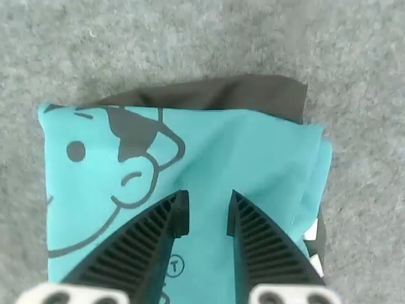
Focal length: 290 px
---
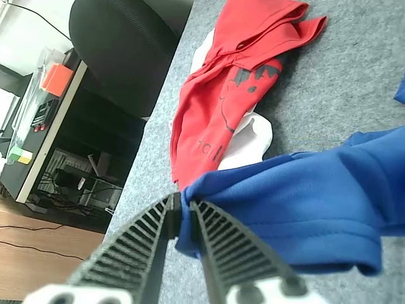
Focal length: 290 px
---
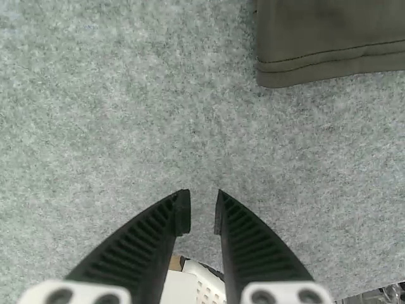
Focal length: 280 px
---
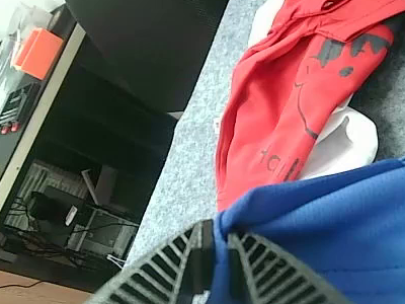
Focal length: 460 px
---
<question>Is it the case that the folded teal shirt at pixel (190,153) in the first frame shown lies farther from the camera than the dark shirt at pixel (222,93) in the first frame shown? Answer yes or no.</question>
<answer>no</answer>
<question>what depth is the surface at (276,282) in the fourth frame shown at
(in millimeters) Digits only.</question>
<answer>103</answer>
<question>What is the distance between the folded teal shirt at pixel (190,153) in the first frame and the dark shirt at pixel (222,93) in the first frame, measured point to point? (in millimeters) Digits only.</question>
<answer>51</answer>
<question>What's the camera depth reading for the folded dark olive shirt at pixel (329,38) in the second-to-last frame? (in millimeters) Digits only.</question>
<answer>179</answer>
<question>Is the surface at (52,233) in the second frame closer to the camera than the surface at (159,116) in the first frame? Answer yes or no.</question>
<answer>no</answer>
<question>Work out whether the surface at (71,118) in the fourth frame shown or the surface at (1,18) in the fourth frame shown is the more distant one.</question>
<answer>surface at (1,18) in the fourth frame shown</answer>
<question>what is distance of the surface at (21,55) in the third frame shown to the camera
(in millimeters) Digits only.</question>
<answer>201</answer>
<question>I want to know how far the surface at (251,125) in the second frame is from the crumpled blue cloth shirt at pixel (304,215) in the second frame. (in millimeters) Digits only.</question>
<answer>182</answer>
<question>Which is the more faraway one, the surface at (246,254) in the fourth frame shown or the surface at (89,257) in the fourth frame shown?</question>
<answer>surface at (89,257) in the fourth frame shown</answer>
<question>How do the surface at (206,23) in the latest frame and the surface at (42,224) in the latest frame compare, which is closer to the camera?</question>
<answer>surface at (206,23) in the latest frame</answer>
